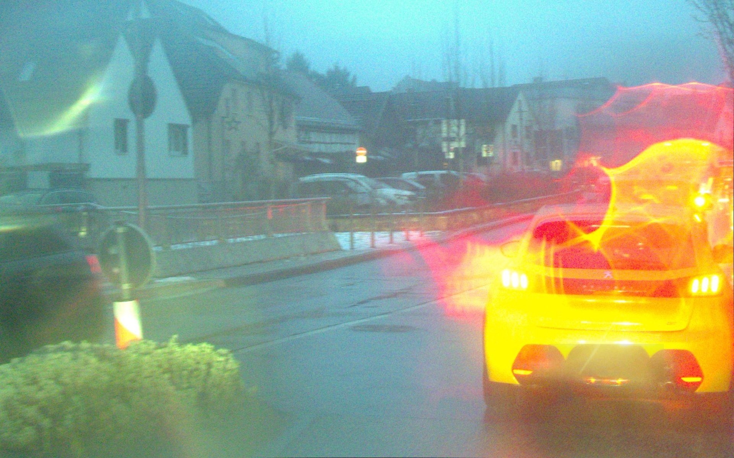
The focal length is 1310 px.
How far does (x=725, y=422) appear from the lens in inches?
320

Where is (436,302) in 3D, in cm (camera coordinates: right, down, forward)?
(90, 99, 1657)

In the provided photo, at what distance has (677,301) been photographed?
8.21 m

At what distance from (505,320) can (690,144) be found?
55.5m

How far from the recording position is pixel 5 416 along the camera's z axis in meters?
7.47

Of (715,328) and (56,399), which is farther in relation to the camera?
(715,328)

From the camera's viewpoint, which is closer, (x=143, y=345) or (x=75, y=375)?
(x=75, y=375)

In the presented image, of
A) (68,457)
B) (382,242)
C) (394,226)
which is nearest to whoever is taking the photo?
(68,457)

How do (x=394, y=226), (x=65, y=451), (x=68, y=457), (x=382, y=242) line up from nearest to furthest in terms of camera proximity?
(x=65, y=451) → (x=68, y=457) → (x=382, y=242) → (x=394, y=226)

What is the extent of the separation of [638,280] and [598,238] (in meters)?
0.44

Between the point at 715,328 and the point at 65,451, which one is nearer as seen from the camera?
the point at 65,451

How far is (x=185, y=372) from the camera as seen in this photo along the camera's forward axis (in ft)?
27.3

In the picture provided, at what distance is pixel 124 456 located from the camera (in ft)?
26.0

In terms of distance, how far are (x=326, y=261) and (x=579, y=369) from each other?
50.4ft

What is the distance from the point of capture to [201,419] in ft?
25.5

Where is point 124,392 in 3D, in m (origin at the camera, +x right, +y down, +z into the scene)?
(-1.52, 1.06, 8.26)

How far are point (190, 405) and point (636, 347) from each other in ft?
9.18

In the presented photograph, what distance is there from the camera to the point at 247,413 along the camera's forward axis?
824 cm

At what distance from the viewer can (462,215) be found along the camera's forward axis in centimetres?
3517

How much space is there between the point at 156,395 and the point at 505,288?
2358 mm

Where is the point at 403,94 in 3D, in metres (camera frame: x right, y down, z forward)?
(1.67, -5.51, 55.87)

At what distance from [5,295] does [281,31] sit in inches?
1183

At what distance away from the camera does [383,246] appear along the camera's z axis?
2943 centimetres
